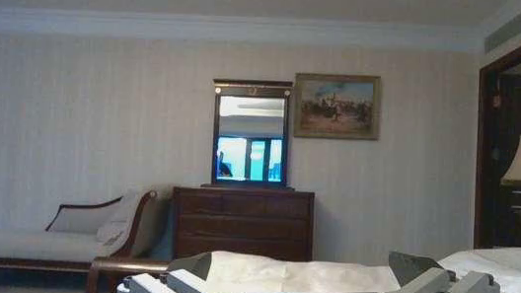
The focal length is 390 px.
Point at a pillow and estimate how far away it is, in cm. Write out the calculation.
Location: (121, 219)
Opposite edges: (102, 242), (138, 194)
Span in pixels = sqrt((138 - 102)^2 + (242 - 194)^2) = 60 px
Physical span ≈ 49.0 cm
Depth = focal length * physical span / span in pixels = 390 * 49.0 / 60 = 318.5 cm
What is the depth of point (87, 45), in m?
3.671
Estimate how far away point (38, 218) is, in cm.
362.1
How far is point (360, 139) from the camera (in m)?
3.655
